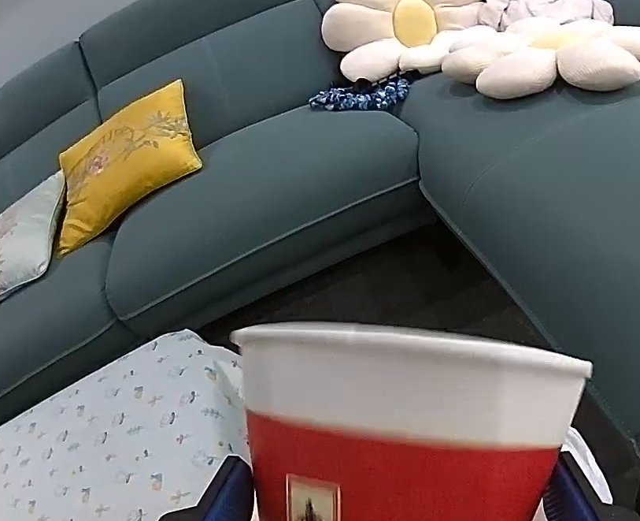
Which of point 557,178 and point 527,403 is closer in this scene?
point 527,403

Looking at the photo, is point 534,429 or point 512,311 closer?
point 534,429

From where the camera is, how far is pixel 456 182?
782 mm

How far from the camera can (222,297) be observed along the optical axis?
0.989 m

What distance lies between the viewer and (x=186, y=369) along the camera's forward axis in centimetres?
51.2

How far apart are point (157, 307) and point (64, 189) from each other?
593mm

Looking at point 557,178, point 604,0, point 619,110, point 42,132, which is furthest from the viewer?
point 42,132

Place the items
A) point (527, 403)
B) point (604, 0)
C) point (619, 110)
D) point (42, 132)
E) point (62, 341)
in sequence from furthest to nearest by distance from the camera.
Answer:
point (42, 132) > point (604, 0) > point (62, 341) > point (619, 110) > point (527, 403)

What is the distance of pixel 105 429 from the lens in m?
0.485

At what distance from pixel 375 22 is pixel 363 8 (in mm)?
57

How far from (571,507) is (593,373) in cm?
45.1

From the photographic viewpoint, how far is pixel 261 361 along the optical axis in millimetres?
107

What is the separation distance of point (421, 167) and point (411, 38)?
593 millimetres

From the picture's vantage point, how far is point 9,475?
488 millimetres

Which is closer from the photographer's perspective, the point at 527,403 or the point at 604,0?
the point at 527,403

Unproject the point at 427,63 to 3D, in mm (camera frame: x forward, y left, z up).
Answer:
(1175, -258, 517)

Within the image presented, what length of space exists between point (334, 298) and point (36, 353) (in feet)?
2.414

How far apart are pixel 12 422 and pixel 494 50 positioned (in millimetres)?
1090

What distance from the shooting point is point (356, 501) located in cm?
8.6

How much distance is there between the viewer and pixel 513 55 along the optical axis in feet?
2.768

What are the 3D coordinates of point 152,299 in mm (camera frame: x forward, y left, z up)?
(942, 338, -69)

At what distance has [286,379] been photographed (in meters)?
0.100

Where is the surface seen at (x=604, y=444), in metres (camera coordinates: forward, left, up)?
(0.670, -0.469, -0.296)
